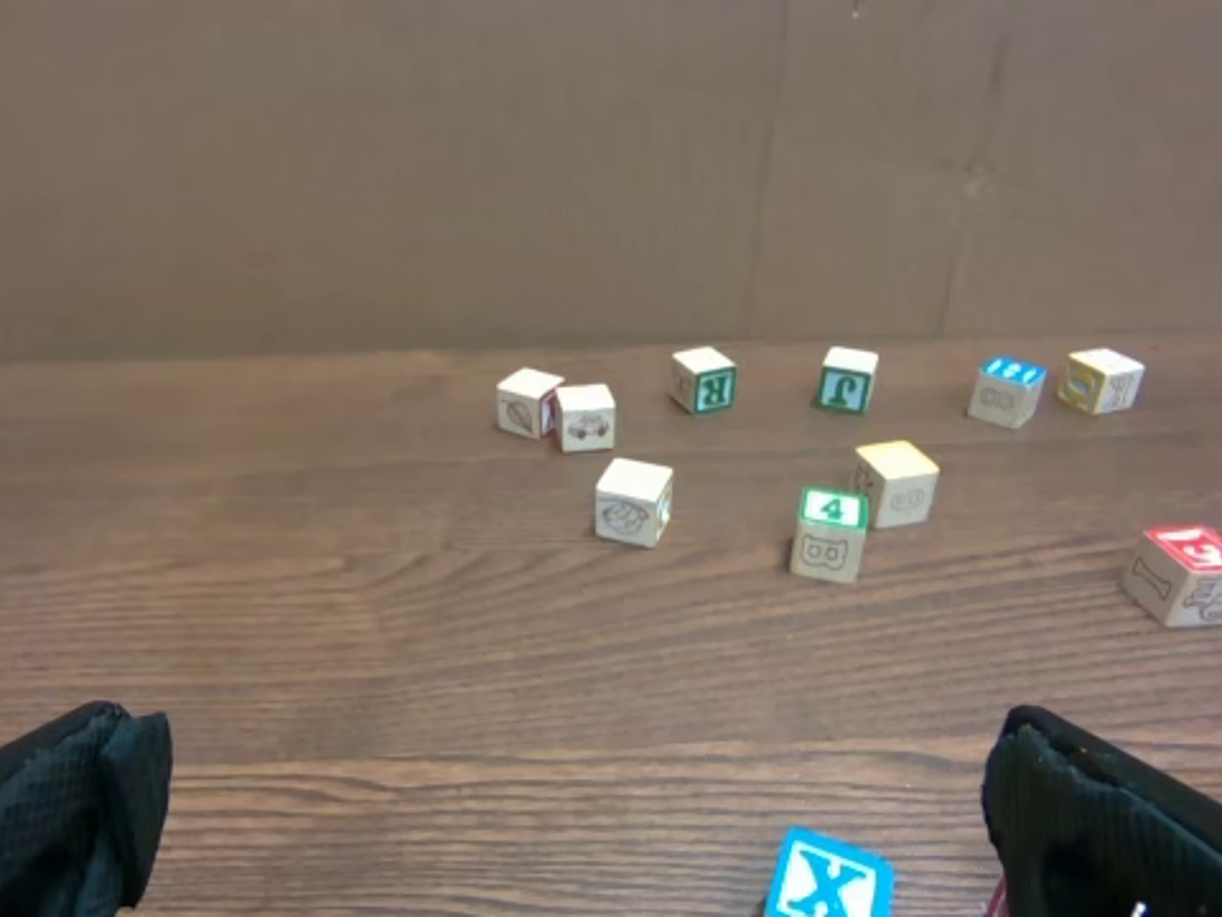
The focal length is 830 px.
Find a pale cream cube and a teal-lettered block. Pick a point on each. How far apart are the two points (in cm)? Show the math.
Pale cream cube: at (635, 482), depth: about 39.6 cm
Teal-lettered block: at (833, 880), depth: about 22.2 cm
Difference across the image: about 10.9 cm
Depth difference = 39.6 - 22.2 = 17.4 cm
Distance = sqrt(difference across the image^2 + depth difference^2) = sqrt(10.9^2 + 17.4^2) = 20.5 cm
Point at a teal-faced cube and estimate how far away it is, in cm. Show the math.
Location: (851, 365)
Edges: (841, 411), (853, 349)
Size in the image = sqrt((853 - 841)^2 + (411 - 349)^2) = 63 px
Actual size: about 4.0 cm
Depth = focal length * actual size / size in the image = 830 * 4.0 / 63 = 52.7 cm
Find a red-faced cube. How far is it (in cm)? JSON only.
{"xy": [1190, 574], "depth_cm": 33.2}
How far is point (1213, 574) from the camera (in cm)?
33.2
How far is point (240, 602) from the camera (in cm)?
37.3
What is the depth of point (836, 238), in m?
0.589
